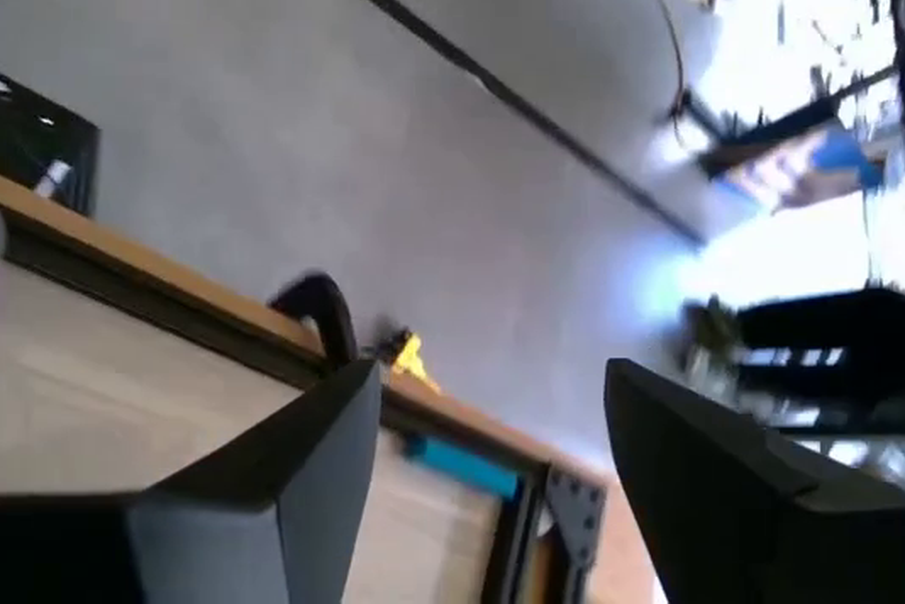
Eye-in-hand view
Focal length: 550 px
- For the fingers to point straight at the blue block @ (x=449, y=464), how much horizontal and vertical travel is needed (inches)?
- left: 0.1 inches, down: 6.7 inches
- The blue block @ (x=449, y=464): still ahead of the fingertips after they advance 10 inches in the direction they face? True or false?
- false
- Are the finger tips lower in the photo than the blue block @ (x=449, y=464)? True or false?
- false
